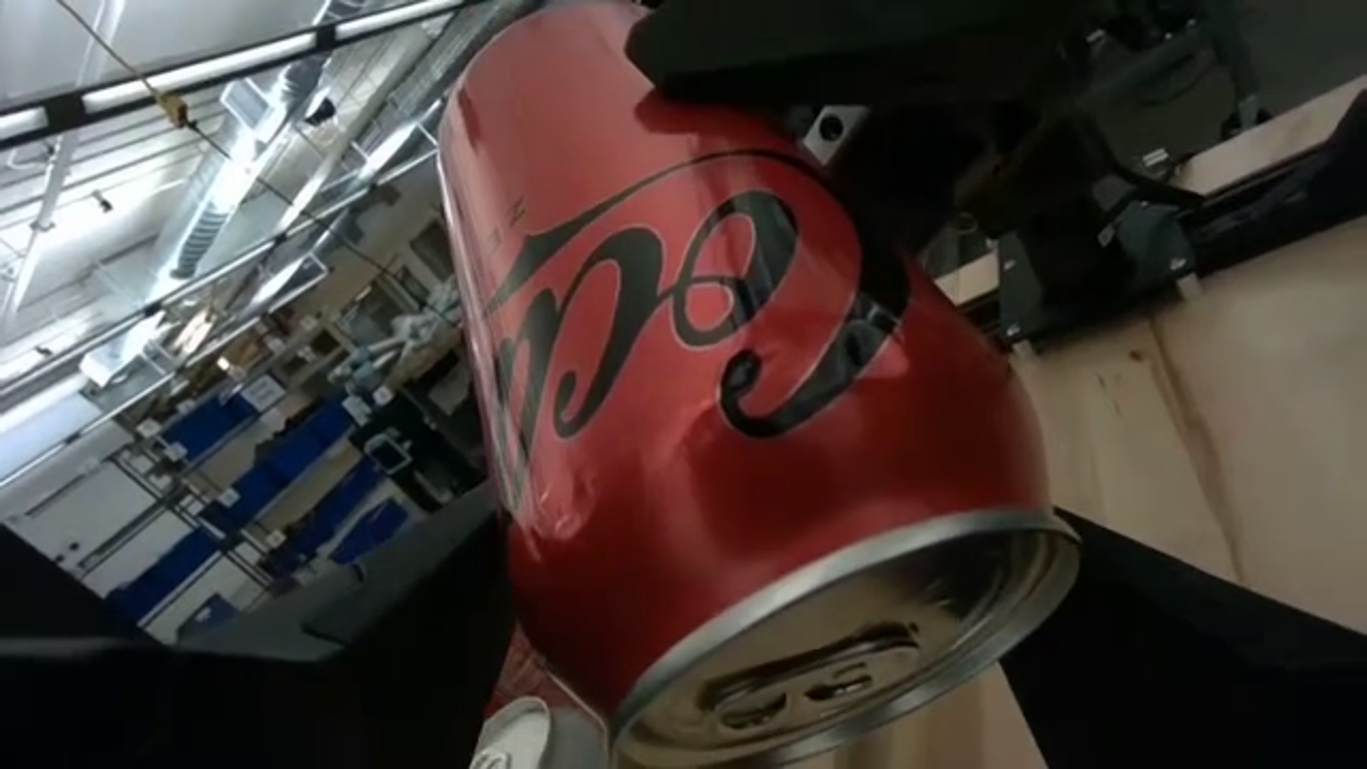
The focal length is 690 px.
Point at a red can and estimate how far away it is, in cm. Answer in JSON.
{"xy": [795, 547], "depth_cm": 6.5}
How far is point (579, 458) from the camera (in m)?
0.077
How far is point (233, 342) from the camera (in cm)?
477.3
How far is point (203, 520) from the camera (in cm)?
435.4
